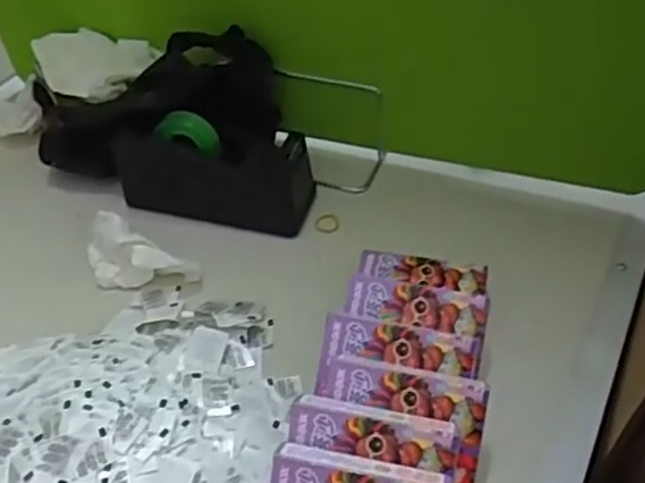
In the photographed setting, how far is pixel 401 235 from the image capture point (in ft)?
1.869

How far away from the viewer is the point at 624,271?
54.3 cm

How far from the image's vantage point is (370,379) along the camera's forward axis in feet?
1.373

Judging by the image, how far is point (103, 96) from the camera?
588mm

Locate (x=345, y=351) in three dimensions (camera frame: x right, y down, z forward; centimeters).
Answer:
(1.4, 6.7, 44.4)

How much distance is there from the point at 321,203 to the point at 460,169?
12.7 centimetres

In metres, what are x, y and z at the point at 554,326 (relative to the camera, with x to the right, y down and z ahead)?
(0.164, 0.060, 0.522)

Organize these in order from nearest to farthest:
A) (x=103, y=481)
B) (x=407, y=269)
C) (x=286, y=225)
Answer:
1. (x=103, y=481)
2. (x=407, y=269)
3. (x=286, y=225)

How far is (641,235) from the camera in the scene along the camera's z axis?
56.8 cm

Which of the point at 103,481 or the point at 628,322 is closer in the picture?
the point at 103,481

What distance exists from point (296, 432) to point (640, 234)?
1.069 ft

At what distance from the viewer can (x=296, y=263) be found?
1.849 ft

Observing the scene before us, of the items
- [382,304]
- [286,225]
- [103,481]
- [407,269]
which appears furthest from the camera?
[286,225]

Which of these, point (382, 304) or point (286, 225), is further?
point (286, 225)

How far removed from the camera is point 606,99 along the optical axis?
544 mm

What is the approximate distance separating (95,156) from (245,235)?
144 millimetres

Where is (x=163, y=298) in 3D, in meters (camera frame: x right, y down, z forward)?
(-0.116, 0.042, 0.533)

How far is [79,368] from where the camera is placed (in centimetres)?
45.0

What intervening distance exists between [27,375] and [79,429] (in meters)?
0.077

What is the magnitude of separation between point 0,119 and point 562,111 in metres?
0.499

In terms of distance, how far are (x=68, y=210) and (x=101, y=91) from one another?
103 mm

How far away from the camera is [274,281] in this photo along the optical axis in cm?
54.8

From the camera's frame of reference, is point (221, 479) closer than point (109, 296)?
Yes
